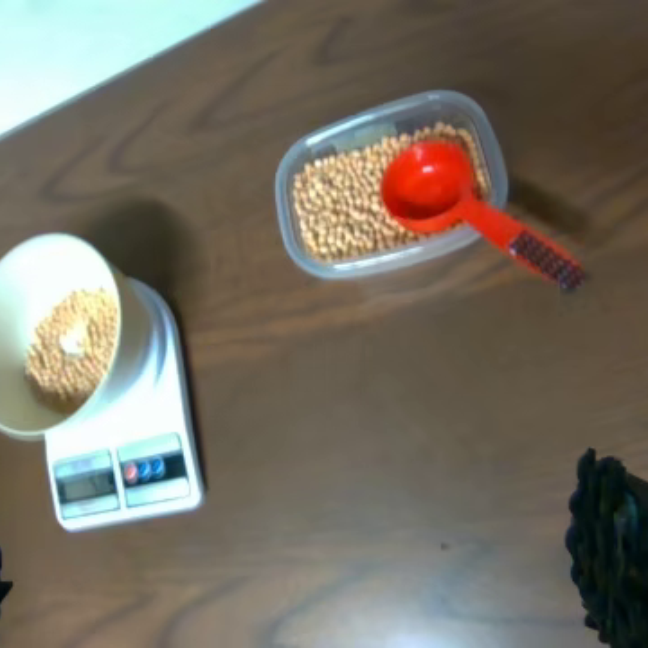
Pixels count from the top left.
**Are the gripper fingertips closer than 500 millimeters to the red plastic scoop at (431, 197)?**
Yes

